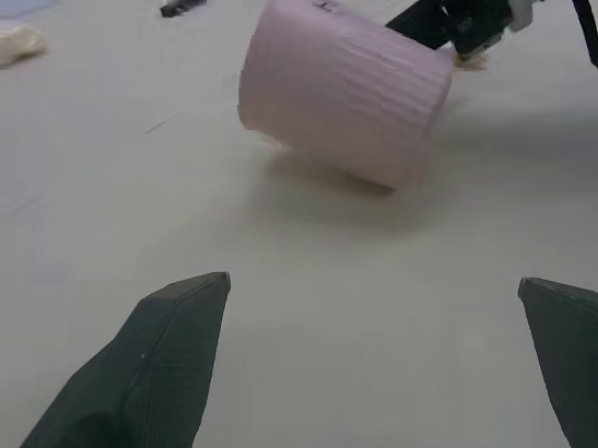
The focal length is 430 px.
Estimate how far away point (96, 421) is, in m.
0.056
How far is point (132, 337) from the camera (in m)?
0.066
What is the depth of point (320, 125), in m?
0.218
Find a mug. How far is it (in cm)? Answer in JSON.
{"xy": [341, 94], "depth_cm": 21.0}
